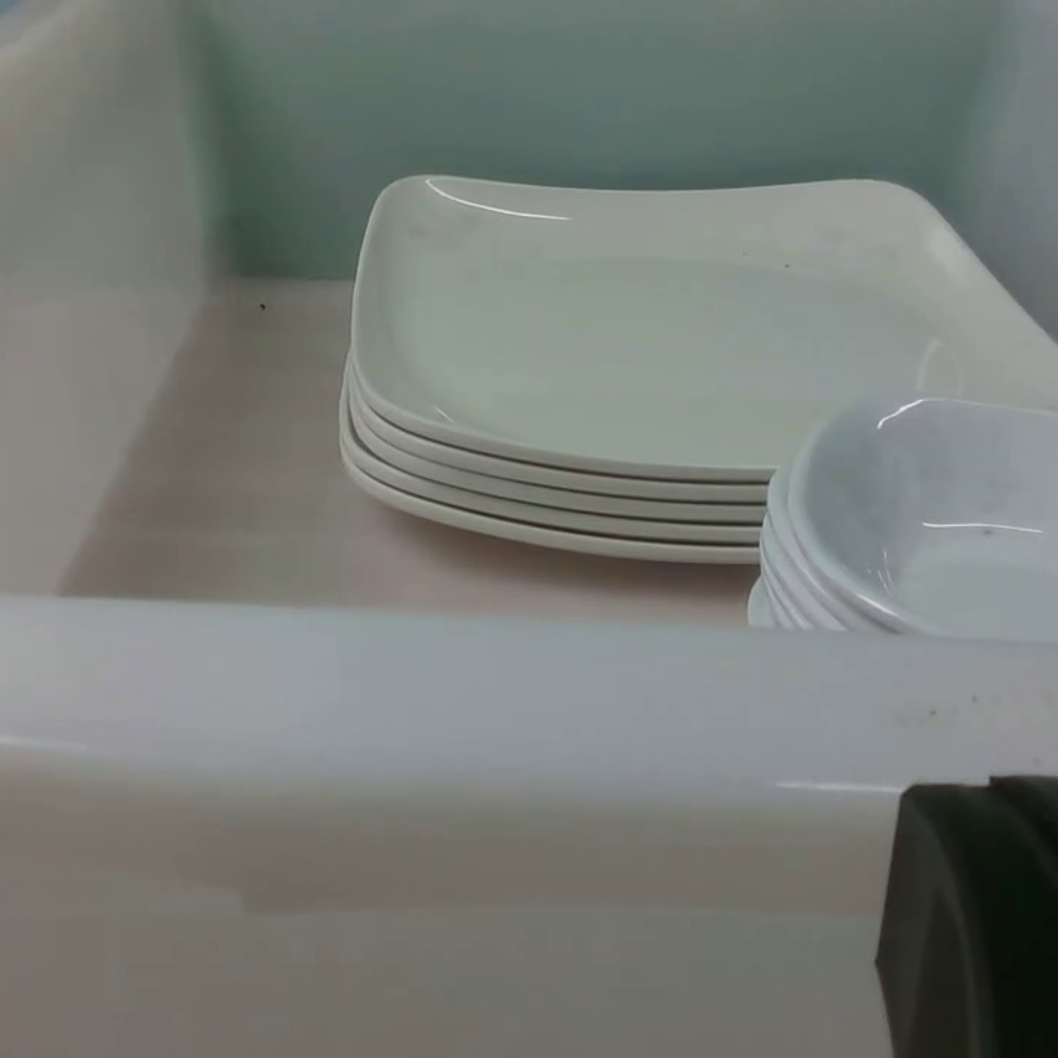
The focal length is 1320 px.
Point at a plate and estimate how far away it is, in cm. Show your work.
Pixel: (606, 332)
Opposite edges: (351, 327), (1045, 334)
Apparent span = √((1045 - 351)² + (334 - 327)²) = 694 px
True span ≈ 23.5 cm
Distance = focal length × true span / apparent span = 1320 × 23.5 / 694 = 44.7 cm
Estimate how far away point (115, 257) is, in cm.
45.1
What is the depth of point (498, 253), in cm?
51.9
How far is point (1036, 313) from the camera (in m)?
0.50
